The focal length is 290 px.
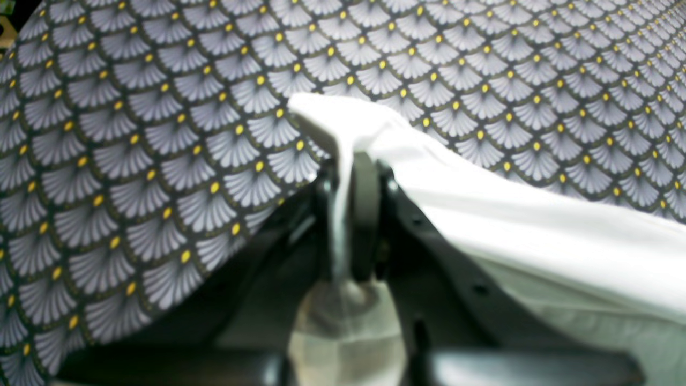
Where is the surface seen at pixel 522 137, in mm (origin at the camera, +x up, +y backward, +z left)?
(40, -198, -119)

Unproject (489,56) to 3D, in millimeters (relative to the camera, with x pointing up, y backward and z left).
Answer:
(108, -223, -108)

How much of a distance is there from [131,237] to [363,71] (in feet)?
0.570

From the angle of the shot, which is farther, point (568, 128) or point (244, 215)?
point (568, 128)

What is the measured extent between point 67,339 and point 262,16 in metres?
0.225

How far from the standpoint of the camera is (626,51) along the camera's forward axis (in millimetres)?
242

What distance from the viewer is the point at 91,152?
164mm

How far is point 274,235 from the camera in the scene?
0.079 metres

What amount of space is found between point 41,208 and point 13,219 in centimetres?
1.4

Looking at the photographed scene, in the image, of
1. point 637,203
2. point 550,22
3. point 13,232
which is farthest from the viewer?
point 550,22

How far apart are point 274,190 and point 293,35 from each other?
4.76 inches

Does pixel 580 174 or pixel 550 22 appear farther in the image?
pixel 550 22

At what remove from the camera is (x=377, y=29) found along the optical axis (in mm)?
222

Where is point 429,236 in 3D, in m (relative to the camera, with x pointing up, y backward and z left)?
(-0.011, -0.080, -0.022)

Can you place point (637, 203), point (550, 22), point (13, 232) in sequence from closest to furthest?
point (13, 232)
point (637, 203)
point (550, 22)

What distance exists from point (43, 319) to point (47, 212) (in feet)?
0.180

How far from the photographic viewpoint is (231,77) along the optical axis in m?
0.192

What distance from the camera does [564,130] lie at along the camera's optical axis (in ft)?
0.670

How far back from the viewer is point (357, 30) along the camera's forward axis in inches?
8.62

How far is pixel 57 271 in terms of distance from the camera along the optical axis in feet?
0.463

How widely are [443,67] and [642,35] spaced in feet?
0.659

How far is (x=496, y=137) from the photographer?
0.196m

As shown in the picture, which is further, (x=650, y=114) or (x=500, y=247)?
(x=650, y=114)
